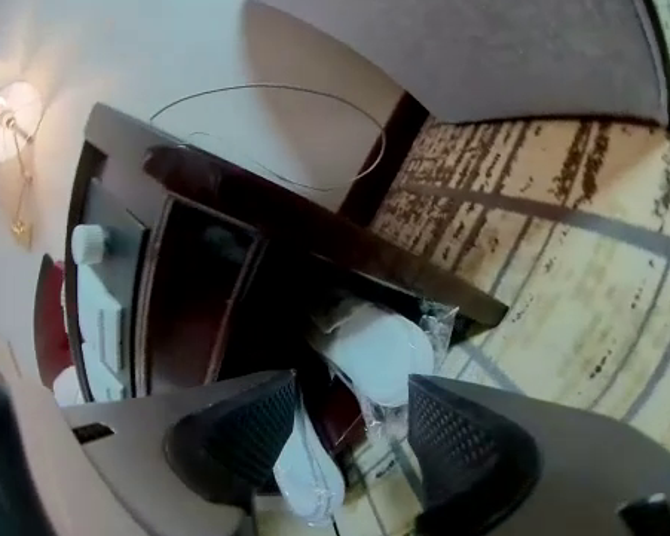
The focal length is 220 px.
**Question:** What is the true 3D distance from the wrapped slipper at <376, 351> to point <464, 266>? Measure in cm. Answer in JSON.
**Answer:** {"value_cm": 23.9}

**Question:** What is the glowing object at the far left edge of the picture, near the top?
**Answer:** It is a wall-mounted lamp that is switched on.

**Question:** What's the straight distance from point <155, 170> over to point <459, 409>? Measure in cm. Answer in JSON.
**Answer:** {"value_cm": 19.6}

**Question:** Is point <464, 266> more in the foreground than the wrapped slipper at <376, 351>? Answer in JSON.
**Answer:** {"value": false}

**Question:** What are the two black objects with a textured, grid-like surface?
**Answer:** They are the fingertips of the gripper.

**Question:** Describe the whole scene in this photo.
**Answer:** A tilted view shows a dark wooden nightstand against a pale wall, with a lit wall lamp and a patterned carpet. In the foreground, a gripper with two black textured fingers reaches toward white slippers in clear plastic. A grey upholstered surface fills the top right corner.

